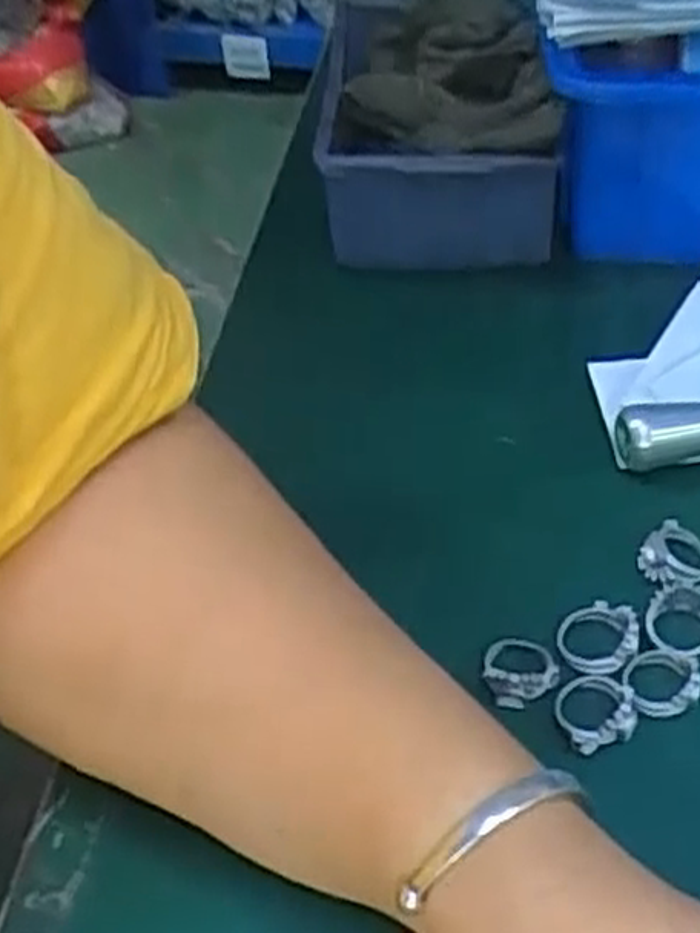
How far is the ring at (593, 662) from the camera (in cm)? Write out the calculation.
Edge pixels: (555, 638), (639, 638)
Real span ~ 2.5 cm
Span in the image = 639 - 555 = 84 px
Focal length ~ 1150 px
Depth = focal length * real span / span in the image = 1150 * 2.5 / 84 = 34.2 cm
